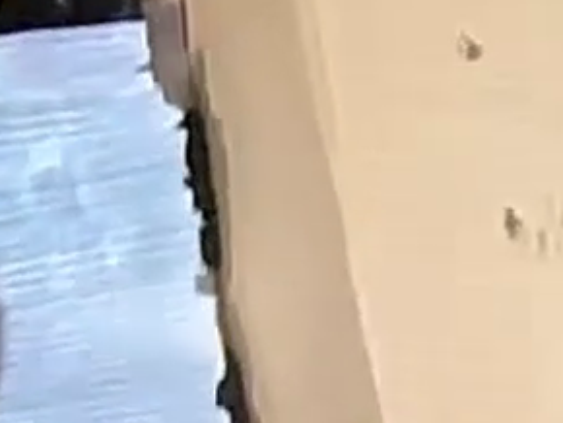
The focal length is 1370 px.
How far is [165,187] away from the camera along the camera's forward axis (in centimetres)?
81.6

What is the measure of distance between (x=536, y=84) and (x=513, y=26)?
2.5 cm

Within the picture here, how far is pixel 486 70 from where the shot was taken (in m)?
0.55

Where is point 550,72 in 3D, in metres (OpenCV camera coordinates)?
(0.106, -0.055, 0.561)

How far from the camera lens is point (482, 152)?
1.750 feet

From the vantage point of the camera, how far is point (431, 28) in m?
0.54

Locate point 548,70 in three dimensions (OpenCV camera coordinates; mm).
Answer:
(105, -55, 560)

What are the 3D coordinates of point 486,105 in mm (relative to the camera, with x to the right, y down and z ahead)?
(78, -40, 540)

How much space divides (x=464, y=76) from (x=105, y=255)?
335 mm

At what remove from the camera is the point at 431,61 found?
1.755ft

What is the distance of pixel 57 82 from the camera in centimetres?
82.9

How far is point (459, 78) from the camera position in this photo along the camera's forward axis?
538 mm

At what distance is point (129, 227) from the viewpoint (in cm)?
81.7

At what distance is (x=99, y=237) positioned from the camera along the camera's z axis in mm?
815
